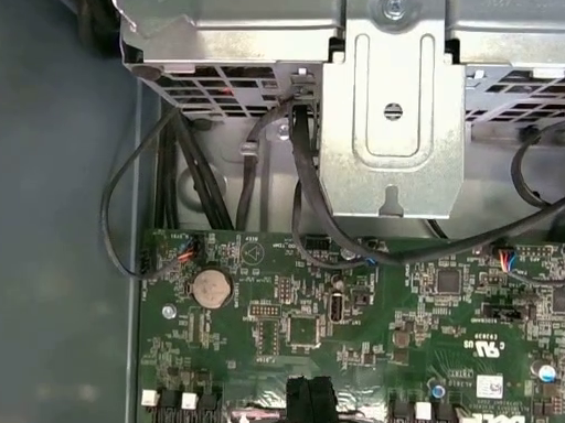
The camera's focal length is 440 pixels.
Q1. Tell me the distance between the camera and point (x=76, y=384). [cm]
A1. 18 cm.

Q2. Tell me the distance between the camera and point (x=135, y=143). [cm]
A2. 23 cm.

Q3. Tell me the distance between the camera and the metal drive cage seen at (x=395, y=86). [cm]
A3. 15 cm.

Q4. Tell me the distance between the camera and point (x=516, y=354). [cm]
A4. 22 cm.

Q5. Tell me the distance between the camera and point (x=260, y=20). [cm]
A5. 15 cm.

